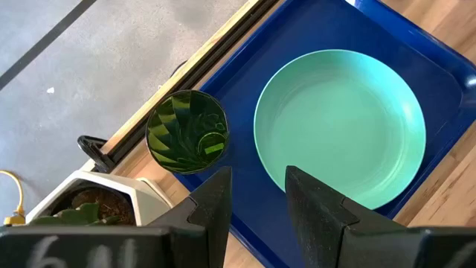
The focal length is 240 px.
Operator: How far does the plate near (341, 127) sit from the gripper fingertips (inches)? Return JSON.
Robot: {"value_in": 13}
